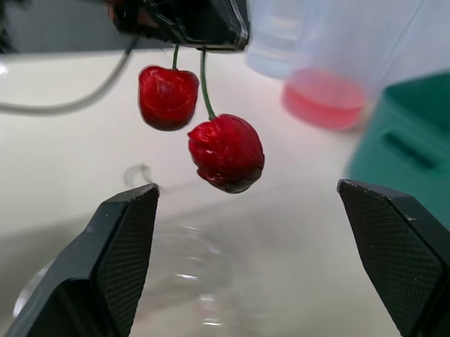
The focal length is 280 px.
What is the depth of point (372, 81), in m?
0.551
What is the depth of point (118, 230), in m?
0.067
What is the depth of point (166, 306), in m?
0.267
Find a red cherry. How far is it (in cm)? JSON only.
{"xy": [167, 90], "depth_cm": 11.5}
